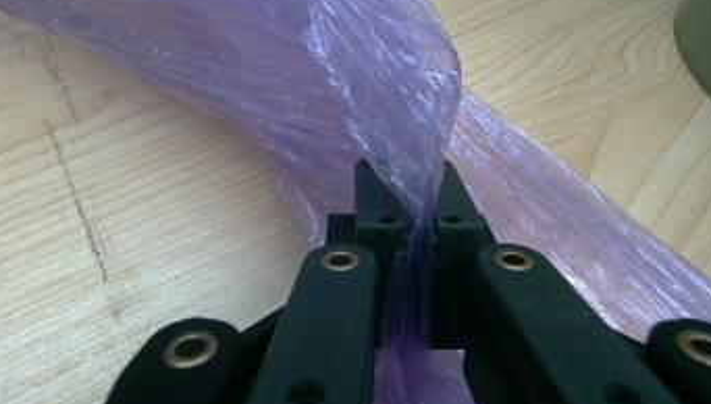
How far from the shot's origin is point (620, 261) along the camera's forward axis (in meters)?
0.129

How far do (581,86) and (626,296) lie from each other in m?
0.098

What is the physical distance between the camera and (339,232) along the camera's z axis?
91 mm

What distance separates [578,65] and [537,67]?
0.80 inches

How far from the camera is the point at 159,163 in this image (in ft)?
0.464

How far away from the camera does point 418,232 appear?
3.42 inches

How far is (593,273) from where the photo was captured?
12.5 cm

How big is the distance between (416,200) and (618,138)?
0.393 feet

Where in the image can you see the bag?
(321, 61)

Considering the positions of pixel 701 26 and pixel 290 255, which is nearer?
pixel 290 255

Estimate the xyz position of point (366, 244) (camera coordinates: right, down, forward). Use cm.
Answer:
(0.2, 0.8, 8.3)

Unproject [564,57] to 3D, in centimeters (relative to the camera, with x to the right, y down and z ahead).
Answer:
(9.1, -6.3, 19.2)

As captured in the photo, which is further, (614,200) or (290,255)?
(614,200)

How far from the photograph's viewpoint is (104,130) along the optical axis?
0.479 feet

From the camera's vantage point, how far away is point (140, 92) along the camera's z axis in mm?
155

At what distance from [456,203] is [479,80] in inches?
4.15

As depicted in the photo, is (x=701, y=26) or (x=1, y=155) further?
(x=701, y=26)

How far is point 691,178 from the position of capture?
0.160 metres
